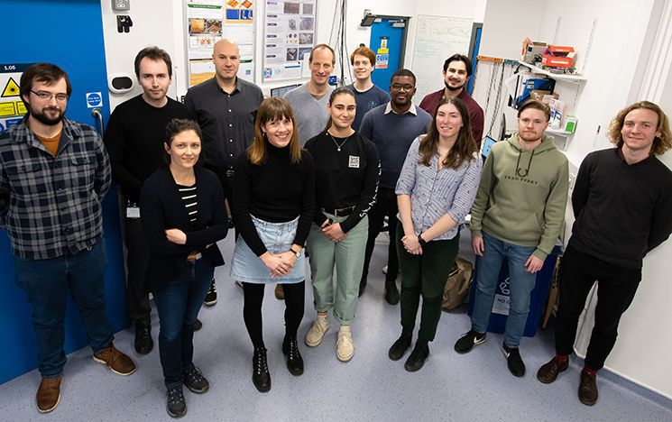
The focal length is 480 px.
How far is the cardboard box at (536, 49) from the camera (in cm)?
404.3
